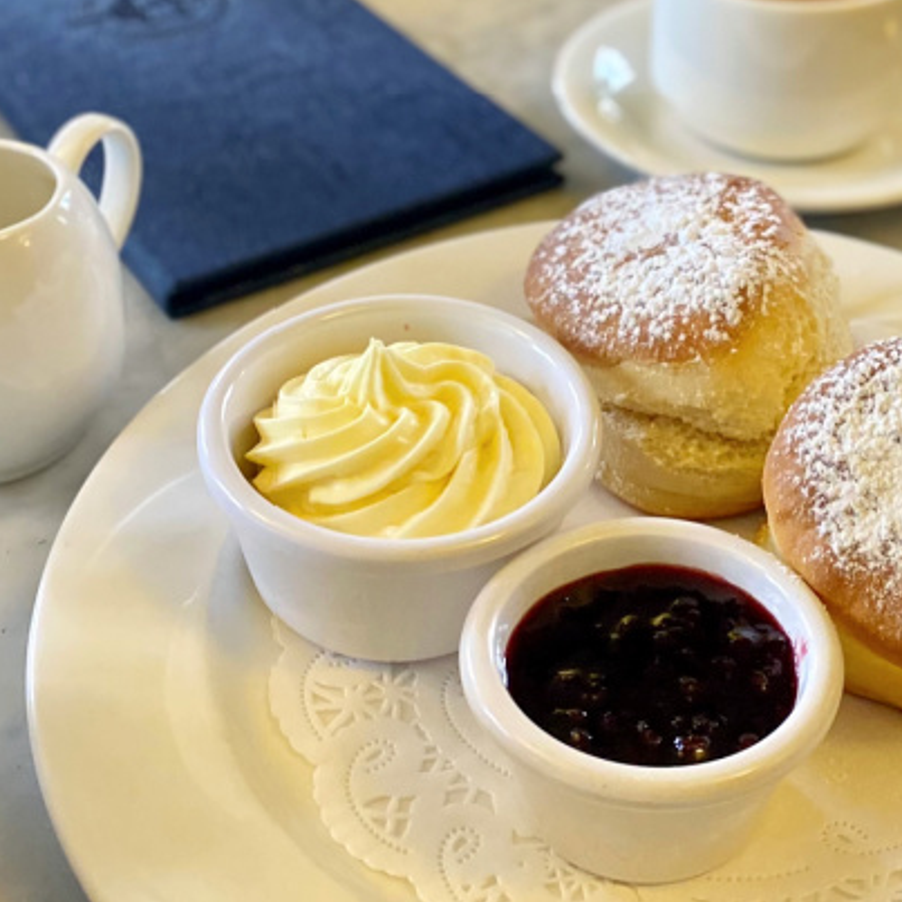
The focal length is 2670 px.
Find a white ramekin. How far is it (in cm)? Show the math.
Pixel: (372, 567)
Edge pixels: (274, 612), (524, 321)
Size in the image = √((524 − 274)² + (612 − 321)²) = 384 px
Real size ≈ 8.1 cm
Depth = focal length × real size / size in the image = 2670 × 8.1 / 384 = 56.3 cm
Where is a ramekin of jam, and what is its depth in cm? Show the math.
Pixel: (647, 690)
Edge pixels: (459, 650), (827, 726)
Size in the image = √((827 − 459)² + (726 − 650)²) = 376 px
Real size ≈ 7.5 cm
Depth = focal length × real size / size in the image = 2670 × 7.5 / 376 = 53.3 cm
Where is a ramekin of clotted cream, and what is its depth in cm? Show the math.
Pixel: (395, 464)
Edge pixels: (238, 536), (583, 374)
Size in the image = √((583 − 238)² + (536 − 374)²) = 381 px
Real size ≈ 8.1 cm
Depth = focal length × real size / size in the image = 2670 × 8.1 / 381 = 56.8 cm
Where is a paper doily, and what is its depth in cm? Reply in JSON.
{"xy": [815, 842], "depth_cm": 53.5}
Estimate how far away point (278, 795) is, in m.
0.54
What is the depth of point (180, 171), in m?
0.74
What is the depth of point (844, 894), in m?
0.52
